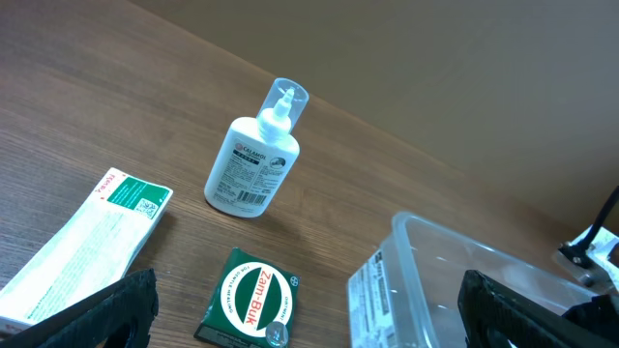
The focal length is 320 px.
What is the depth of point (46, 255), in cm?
18.2
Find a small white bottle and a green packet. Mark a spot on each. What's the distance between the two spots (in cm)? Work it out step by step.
Small white bottle: at (258, 153), depth ≈ 25.9 cm
Green packet: at (254, 295), depth ≈ 23.1 cm
Offset in the image plane ≈ 10.7 cm
Depth offset = 25.9 − 23.1 = 2.8 cm
Distance = √(offset in the image plane² + depth offset²) = √(10.7² + 2.8²) = 11.1 cm
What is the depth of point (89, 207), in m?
0.212
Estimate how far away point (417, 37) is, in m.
0.549
